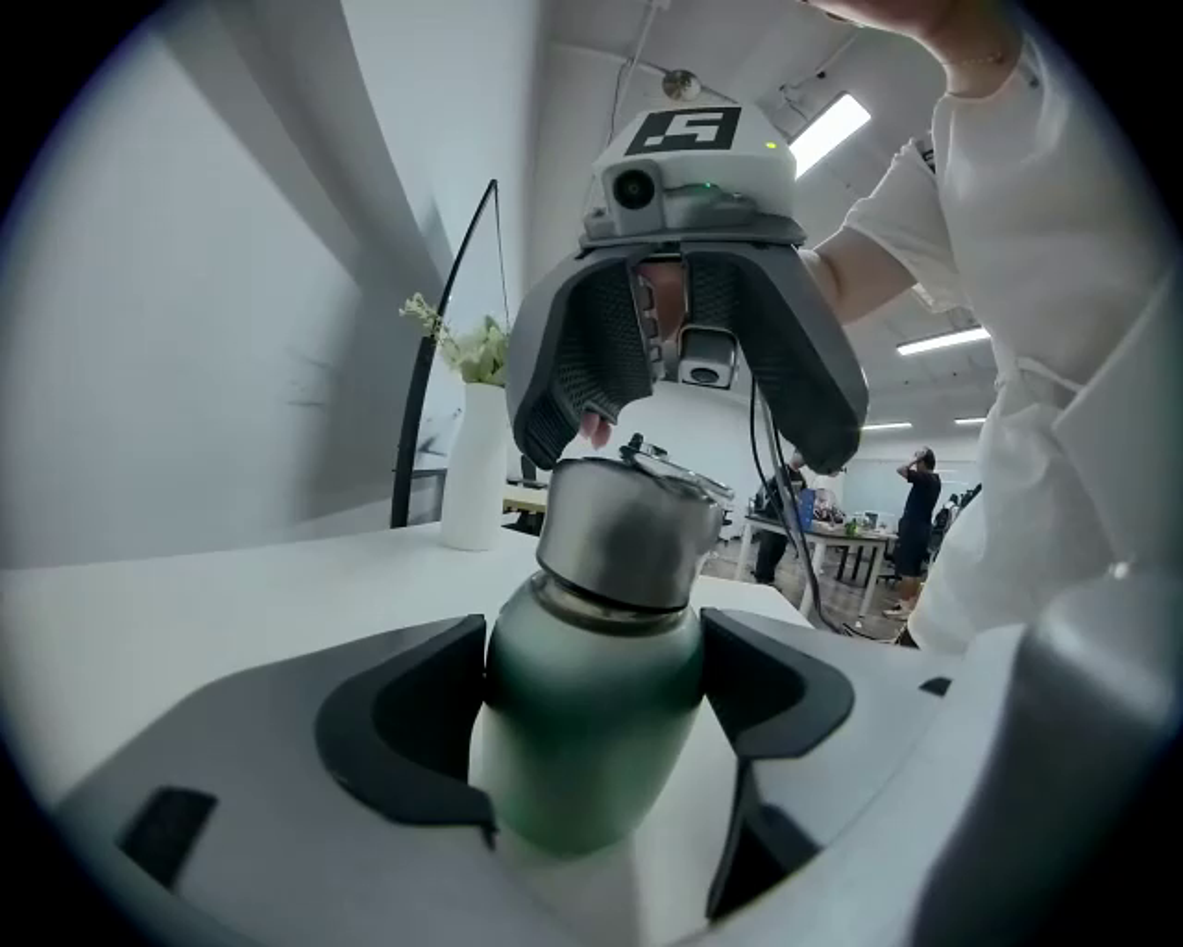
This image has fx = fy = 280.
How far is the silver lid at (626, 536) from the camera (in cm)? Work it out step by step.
Actual span ≈ 3.9 cm
Endpoints: (609, 601), (644, 469)
Span in the image = √((644 - 609)² + (601 - 469)²) = 137 px
Depth = focal length × actual span / span in the image = 280 × 3.9 / 137 = 8.0 cm
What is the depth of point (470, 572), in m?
0.313
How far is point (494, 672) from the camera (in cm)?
8.4
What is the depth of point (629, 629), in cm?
7.7
